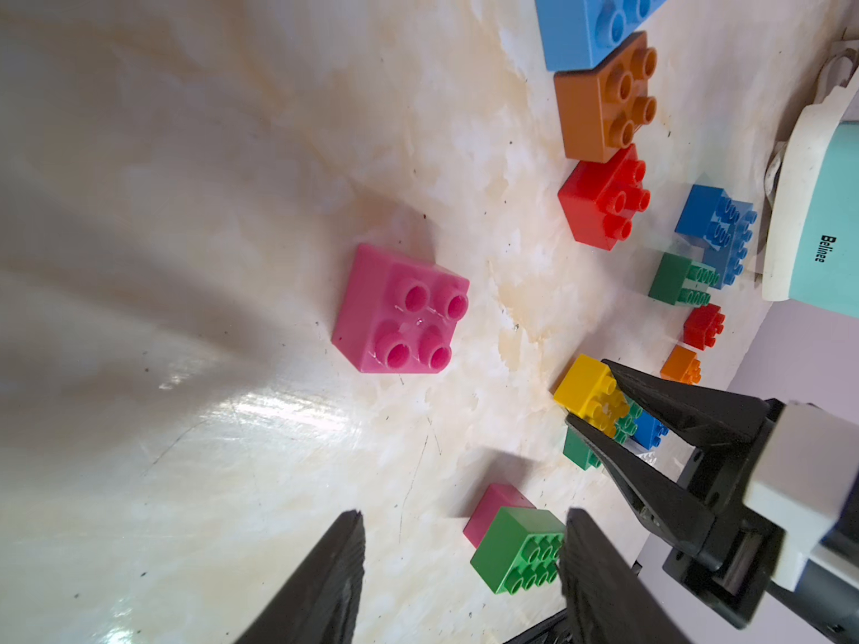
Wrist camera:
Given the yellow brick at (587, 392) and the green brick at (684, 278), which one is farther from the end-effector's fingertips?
green brick
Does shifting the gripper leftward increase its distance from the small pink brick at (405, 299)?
No
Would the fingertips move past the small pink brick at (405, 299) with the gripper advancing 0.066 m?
Yes
